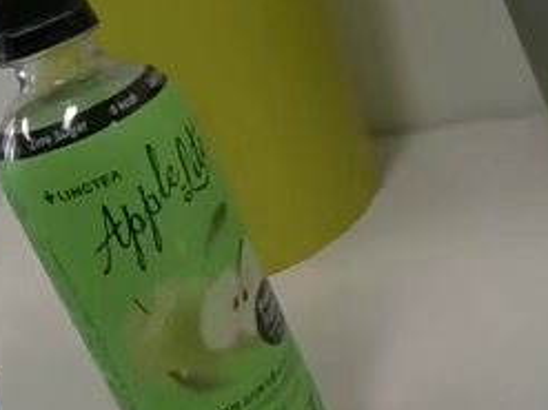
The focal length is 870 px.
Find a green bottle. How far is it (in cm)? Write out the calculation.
Position in the image: (123, 202)
Endpoints: (66, 302), (238, 216)
Span in pixels = sqrt((238 - 66)**2 + (302 - 216)**2) = 192 px
True span ~ 5.9 cm
Depth = focal length * true span / span in pixels = 870 * 5.9 / 192 = 26.7 cm
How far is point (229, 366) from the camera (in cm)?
27.4
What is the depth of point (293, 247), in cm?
48.3
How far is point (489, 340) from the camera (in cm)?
36.3
